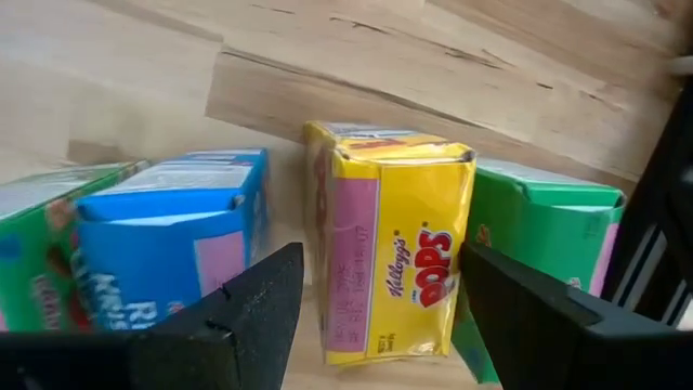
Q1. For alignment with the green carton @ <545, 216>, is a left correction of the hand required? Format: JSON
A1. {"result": false}

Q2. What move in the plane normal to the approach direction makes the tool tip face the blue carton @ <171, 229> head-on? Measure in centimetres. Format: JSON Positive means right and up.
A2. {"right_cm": -5.6, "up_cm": 1.7}

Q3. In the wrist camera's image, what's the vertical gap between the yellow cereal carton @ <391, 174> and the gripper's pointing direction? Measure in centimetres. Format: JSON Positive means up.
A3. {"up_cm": 2.8}

